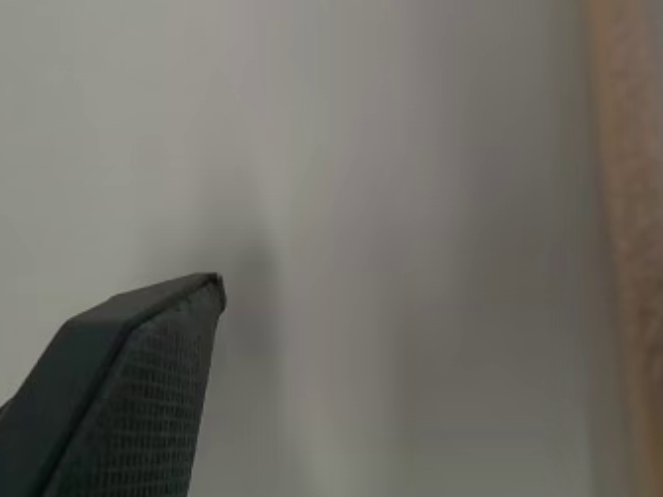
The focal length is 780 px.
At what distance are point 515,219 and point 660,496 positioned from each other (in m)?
0.04

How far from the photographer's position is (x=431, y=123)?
0.365 ft

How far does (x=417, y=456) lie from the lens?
0.10 metres

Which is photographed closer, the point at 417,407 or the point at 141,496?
the point at 141,496

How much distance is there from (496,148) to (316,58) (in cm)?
3.0

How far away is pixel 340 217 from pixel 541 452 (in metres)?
0.04

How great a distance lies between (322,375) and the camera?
0.351ft

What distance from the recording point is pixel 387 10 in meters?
0.12

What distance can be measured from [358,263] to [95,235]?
0.04 metres

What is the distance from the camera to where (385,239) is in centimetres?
10.9

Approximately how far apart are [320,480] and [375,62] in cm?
5.9

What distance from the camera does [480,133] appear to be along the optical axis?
0.11 meters

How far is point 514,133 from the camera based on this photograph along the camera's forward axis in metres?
0.11

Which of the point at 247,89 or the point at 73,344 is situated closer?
the point at 73,344

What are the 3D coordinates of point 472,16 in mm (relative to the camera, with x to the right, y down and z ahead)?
(21, -34, 112)

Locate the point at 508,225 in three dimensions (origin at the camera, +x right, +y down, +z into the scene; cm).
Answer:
(2.5, -0.3, 10.7)

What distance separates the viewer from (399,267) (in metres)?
0.11

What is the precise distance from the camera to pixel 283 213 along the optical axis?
112mm

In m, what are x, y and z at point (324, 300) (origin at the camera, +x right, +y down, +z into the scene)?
(-0.001, 0.007, 0.109)

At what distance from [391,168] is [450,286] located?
1.9 centimetres

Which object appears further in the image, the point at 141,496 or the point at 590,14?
the point at 590,14
